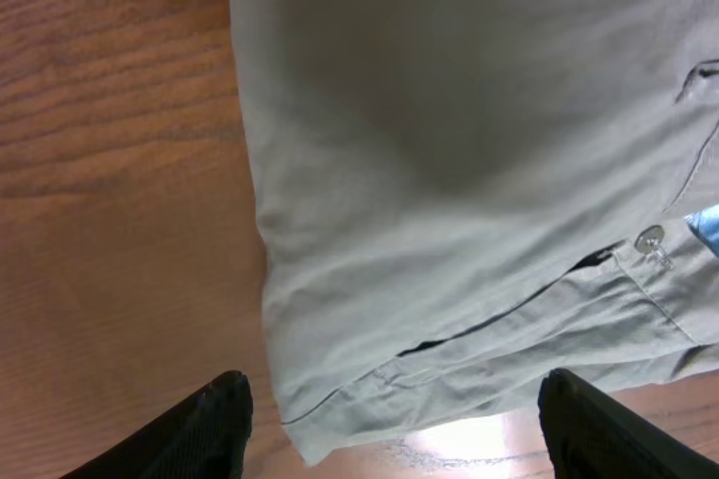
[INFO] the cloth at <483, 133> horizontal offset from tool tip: right: 4.2 centimetres
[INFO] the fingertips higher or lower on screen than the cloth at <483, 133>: lower
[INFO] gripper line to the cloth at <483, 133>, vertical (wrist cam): up: 2.6 centimetres
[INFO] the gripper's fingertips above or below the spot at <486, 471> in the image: above
